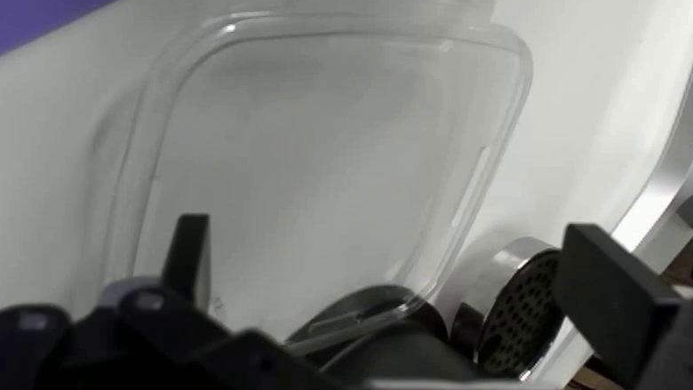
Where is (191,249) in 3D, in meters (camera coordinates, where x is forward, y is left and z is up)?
(0.134, 0.033, -0.011)

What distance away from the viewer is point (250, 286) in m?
0.26

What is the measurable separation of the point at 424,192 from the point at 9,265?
7.68 inches

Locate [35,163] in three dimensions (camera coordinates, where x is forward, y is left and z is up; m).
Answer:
(0.180, 0.090, 0.009)

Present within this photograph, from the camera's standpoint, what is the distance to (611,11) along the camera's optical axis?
1.280 ft

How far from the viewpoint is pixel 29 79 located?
0.557ft

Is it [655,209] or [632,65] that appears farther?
[655,209]

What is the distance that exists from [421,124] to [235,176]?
10.3cm

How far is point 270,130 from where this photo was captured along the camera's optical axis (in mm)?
238

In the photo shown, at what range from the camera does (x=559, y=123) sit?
1.287 ft

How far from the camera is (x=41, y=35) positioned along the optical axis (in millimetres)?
168

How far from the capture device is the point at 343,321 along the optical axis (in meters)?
0.30

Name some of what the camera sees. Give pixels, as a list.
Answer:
- clear lid (316, 148)

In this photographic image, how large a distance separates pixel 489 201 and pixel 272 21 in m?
0.19

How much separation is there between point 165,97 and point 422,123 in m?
0.14

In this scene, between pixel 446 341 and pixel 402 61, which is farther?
pixel 446 341

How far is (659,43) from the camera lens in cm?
45.0
